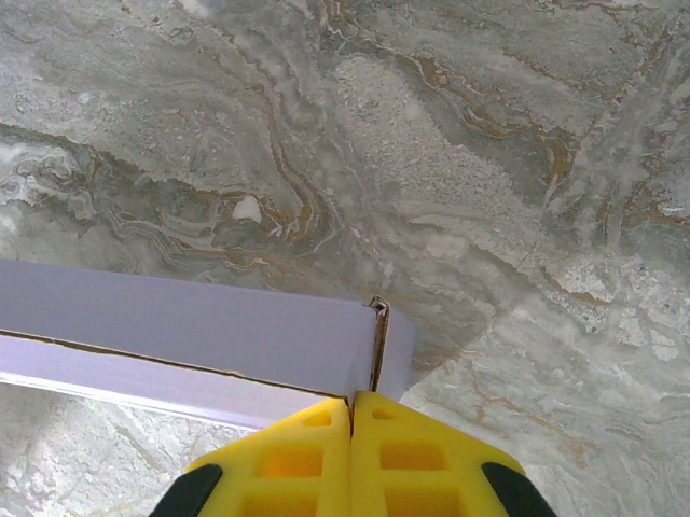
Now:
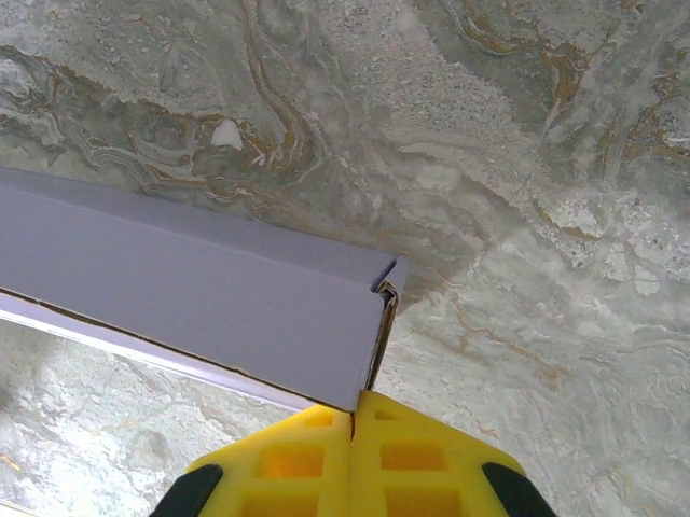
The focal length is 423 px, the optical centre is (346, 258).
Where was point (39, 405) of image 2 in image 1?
[27, 485]
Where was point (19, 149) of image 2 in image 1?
[54, 223]
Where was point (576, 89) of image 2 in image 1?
[571, 166]
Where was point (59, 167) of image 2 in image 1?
[88, 239]
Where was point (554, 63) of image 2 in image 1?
[548, 144]
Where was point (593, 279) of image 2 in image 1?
[609, 344]
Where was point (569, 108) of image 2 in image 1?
[566, 182]
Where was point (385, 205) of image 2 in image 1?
[396, 272]
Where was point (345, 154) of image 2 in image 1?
[358, 226]
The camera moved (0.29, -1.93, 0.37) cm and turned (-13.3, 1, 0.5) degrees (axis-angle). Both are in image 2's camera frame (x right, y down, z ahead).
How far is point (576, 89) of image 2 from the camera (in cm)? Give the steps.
Match in image 1: (571, 166)
Lens distortion: small
With the camera's turn undone = (571, 166) rotated by (13.3, -1, -0.5) degrees = (578, 55)
Parallax in y = 55 - 89 = -34 px
Pixels from centre = 55 - 258 = -203 px
Depth = (focal length * move down - pixels from centre * move ahead) / parallax = (423 * (-1.93) - (-203) * 0.37) / (-34) = (-816.39 - (-75.11)) / (-34) = -741.28 / (-34) = 21.8 cm
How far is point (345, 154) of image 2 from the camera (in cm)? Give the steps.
Match in image 1: (358, 226)
Lens distortion: small
With the camera's turn undone = (358, 226) rotated by (13.3, -1, -0.5) degrees = (350, 124)
Parallax in y = 124 - 154 = -30 px
Pixels from centre = 124 - 258 = -134 px
Depth = (focal length * move down - pixels from centre * move ahead) / parallax = (423 * (-1.93) - (-134) * 0.37) / (-30) = (-816.39 - (-49.58)) / (-30) = -766.81 / (-30) = 25.6 cm
